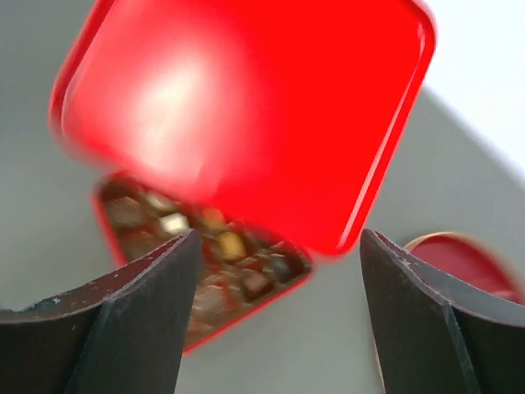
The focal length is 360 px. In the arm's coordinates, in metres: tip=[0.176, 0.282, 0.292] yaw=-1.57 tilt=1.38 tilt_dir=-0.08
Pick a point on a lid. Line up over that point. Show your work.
Lid: at (253, 91)
Going straight down, the gripper lands at: (170, 321)
Error right in the picture ~ -0.008 m (as if seen from straight overhead; perspective puts the point's pixel right of the landing spot)
Error up in the picture ~ 0.097 m
Picture right, in the arm's axes = (cos(yaw), sin(yaw)) = (cos(-1.57), sin(-1.57)) = (0.001, -1.000)
Picture up, in the arm's axes = (-sin(yaw), cos(yaw)) = (1.000, 0.001)
Move = error right * picture right + error up * picture up = -0.008 * (0.001, -1.000) + 0.097 * (1.000, 0.001) = (0.097, 0.008) m
Target = tip + move = (0.176, 0.282) + (0.097, 0.008) = (0.273, 0.290) m
Distance to move = sqrt(0.097**2 + 0.008**2) = 0.097 m
Lined up before moving (within 0.02 m)? 0.097 >= 0.02, so no
